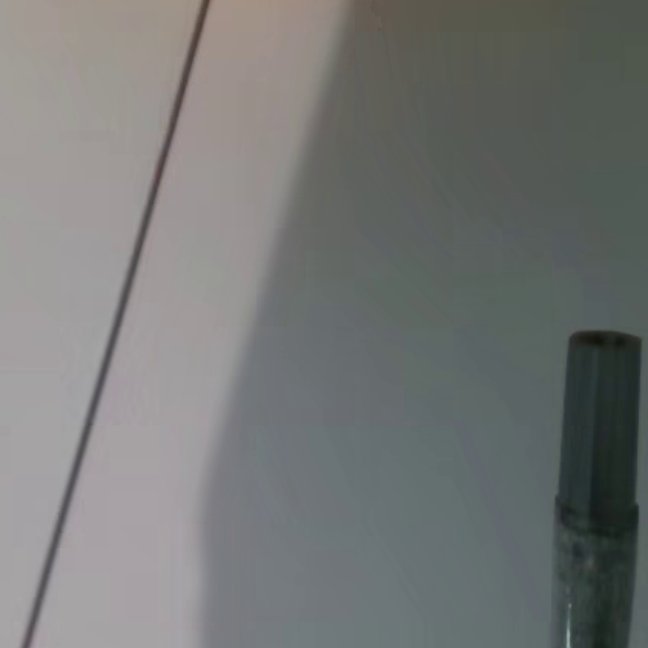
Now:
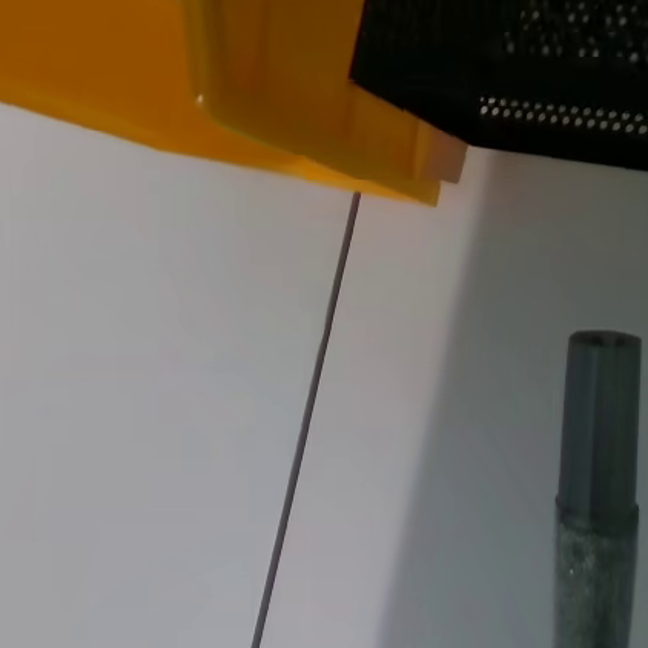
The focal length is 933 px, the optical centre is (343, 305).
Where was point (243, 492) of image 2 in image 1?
[46, 292]
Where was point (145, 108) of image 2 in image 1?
out of view
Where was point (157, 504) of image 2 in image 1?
out of view
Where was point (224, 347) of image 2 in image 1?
[37, 128]
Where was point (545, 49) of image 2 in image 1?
out of view
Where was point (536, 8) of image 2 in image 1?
out of view
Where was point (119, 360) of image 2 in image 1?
out of view
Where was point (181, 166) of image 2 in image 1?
out of view
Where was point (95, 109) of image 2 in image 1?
out of view
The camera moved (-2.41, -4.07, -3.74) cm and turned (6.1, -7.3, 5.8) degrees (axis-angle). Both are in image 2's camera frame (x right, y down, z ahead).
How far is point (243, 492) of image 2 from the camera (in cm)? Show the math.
Same point in image 1: (46, 292)
Lens distortion: small
Without the rotation = (46, 292) rotated by (-6.1, 7.3, -5.8) degrees = (176, 414)
Disparity in y = 414 - 492 = -78 px
Pixels from centre = 414 - 305 = 109 px
Depth = (focal length * move down - pixels from centre * move ahead) / disparity = (933 * (-4.07) - 109 * (-3.74)) / (-78) = (-3797.31 - (-407.66)) / (-78) = -3389.65 / (-78) = 43.5 cm
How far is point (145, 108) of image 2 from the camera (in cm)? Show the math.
Same point in image 1: out of view, so can't triangulate
Depth by eye ≈ 40.0 cm
